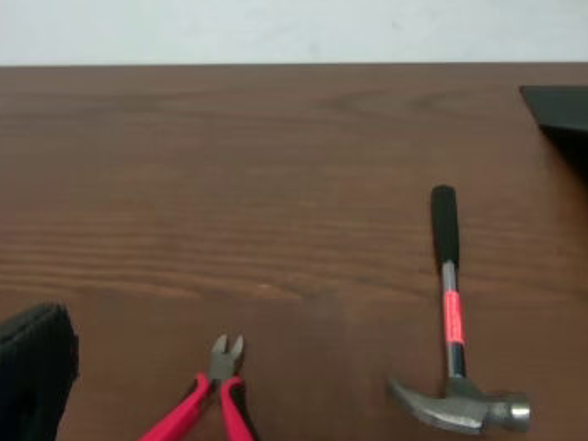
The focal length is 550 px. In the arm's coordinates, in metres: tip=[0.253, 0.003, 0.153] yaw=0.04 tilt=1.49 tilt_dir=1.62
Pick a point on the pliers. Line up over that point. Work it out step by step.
Pliers: pixel (221, 371)
Spot straight below the gripper: below the picture
Error right in the picture: about -0.064 m
Error up in the picture: about 0.110 m
Picture right, in the arm's axes = (cos(yaw), sin(yaw)) = (cos(0.04), sin(0.04)) = (0.999, 0.040)
Picture up, in the arm's axes = (-sin(yaw), cos(yaw)) = (-0.040, 0.999)
Move = error right * picture right + error up * picture up = -0.064 * (0.999, 0.040) + 0.110 * (-0.040, 0.999) = (-0.068, 0.107) m
New position = tip + move = (0.253, 0.003) + (-0.068, 0.107) = (0.185, 0.110) m
Length of the move = sqrt((-0.068)^2 + 0.107^2) = 0.127 m
Already lined up (within 0.02 m)? 0.127 >= 0.02, so no
